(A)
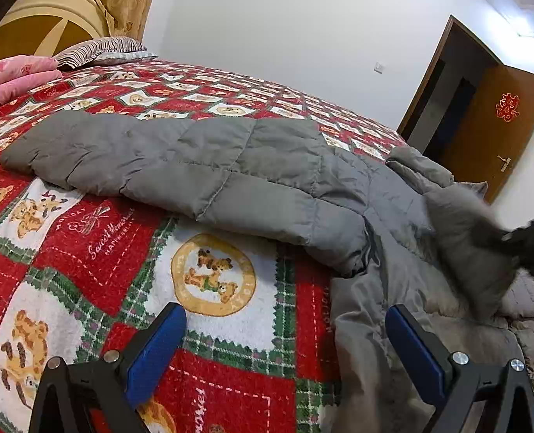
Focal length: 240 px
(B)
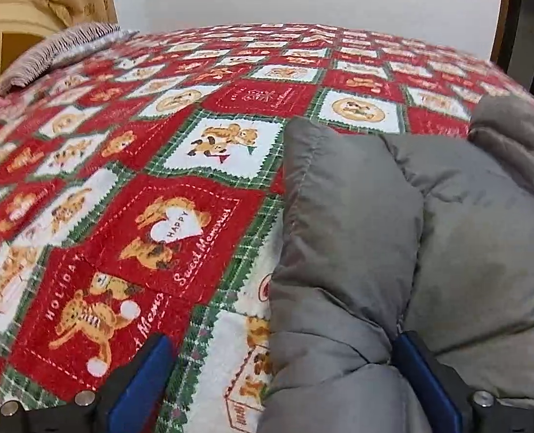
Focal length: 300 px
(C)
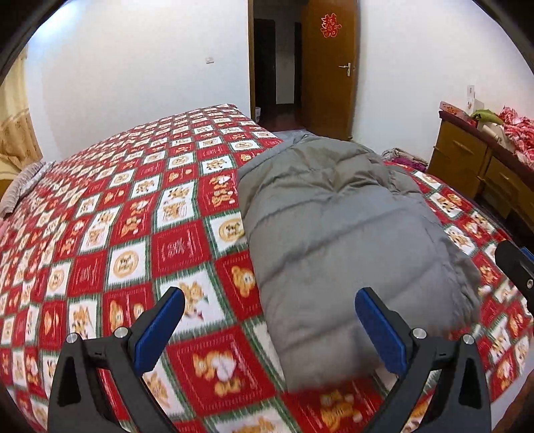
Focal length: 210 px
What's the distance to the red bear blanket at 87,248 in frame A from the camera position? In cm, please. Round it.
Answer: About 10 cm
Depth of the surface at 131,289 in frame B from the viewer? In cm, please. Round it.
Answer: About 12 cm
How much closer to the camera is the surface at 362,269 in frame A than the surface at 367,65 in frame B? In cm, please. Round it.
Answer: 24 cm
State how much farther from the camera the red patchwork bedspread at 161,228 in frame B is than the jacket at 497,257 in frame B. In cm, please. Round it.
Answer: About 5 cm
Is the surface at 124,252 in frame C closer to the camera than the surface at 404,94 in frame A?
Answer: Yes
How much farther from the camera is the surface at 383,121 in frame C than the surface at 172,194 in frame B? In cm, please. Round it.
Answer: 134 cm
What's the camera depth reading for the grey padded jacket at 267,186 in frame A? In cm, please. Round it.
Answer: About 16 cm
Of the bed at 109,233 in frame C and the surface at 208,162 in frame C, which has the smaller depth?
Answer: The bed at 109,233 in frame C
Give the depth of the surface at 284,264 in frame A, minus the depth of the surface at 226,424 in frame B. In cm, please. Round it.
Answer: 7 cm
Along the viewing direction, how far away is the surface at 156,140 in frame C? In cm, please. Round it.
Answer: About 59 cm
